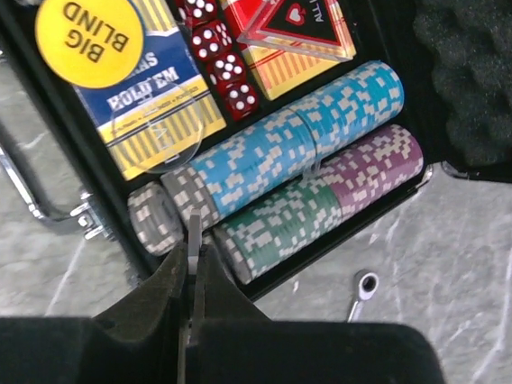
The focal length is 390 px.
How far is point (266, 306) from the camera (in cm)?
29.0
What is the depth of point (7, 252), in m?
0.232
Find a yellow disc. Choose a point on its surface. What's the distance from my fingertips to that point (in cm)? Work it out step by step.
Where the fingertips would meet: at (194, 252), depth ~ 14.9 cm
Yellow disc: at (89, 32), depth ~ 19.0 cm
Forward = object depth - fingertip depth = 19.0 - 14.9 = 4.1 cm
Right of the fingertips ~ -5.3 cm
Down from the fingertips ~ -10.2 cm
Distance = sqrt(forward**2 + right**2 + down**2) = sqrt(4.1**2 + (-5.3)**2 + (-10.2)**2) = 12.2 cm
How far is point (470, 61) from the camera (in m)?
0.221
